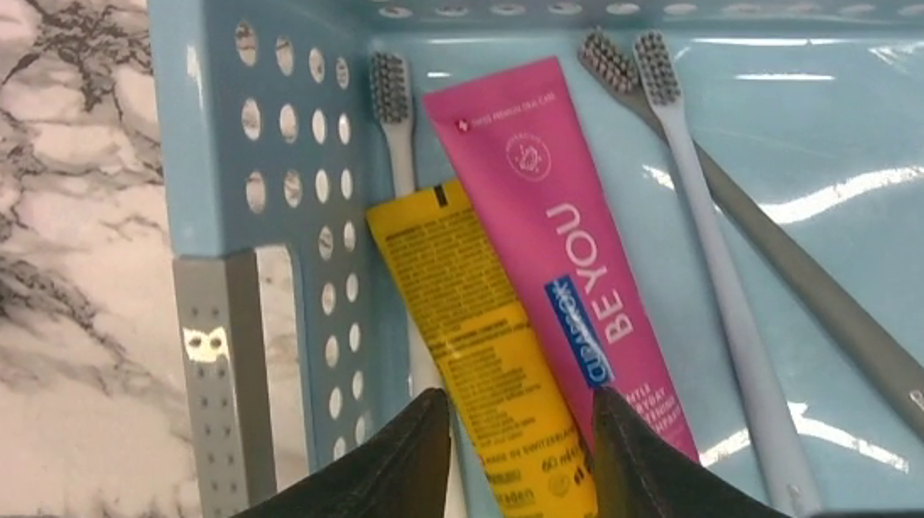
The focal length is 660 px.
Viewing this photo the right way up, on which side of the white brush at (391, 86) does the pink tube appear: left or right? right
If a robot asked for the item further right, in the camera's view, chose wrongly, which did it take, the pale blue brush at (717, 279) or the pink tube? the pink tube
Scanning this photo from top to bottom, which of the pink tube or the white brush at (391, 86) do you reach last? the pink tube
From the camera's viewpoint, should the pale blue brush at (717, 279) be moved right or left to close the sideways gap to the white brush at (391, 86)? left
